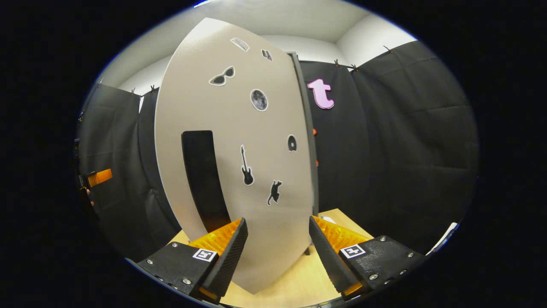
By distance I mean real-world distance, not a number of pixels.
> Can you measure the point at (x=216, y=250) to the point at (x=221, y=238)?
1.9 cm
> What's the depth of the point at (x=216, y=250) in this frame?
7.6 cm
> Estimate the distance between the camera and the point at (x=221, y=238).
9.5 cm
